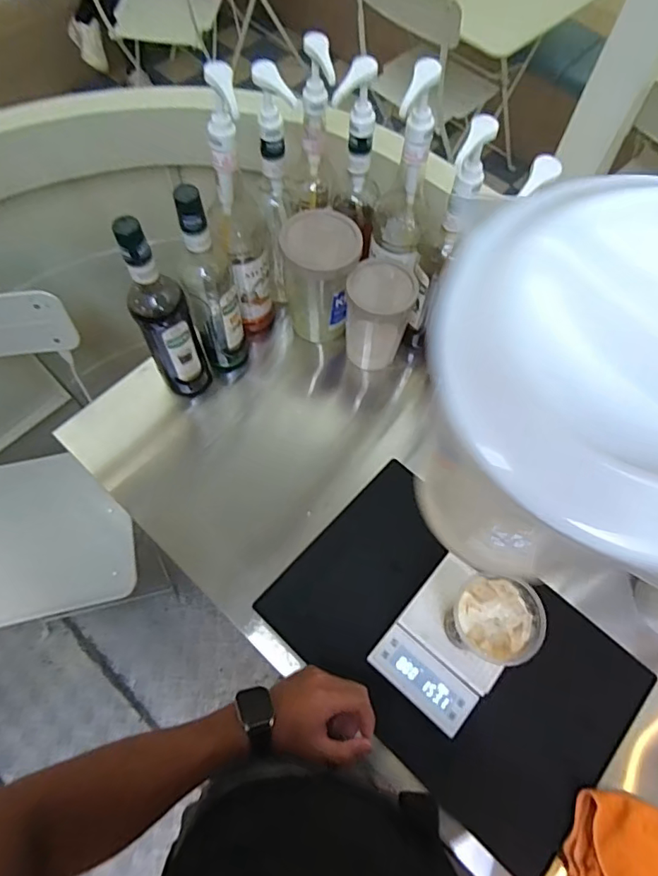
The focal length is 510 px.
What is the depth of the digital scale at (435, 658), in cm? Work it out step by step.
Opposite edges: (472, 570), (386, 680)
Physical size: about 17.7 cm
Apparent size = sqrt((472 - 386)^2 + (680 - 570)^2) = 140 px
Distance = focal length * physical size / apparent size = 510 * 17.7 / 140 = 64.5 cm
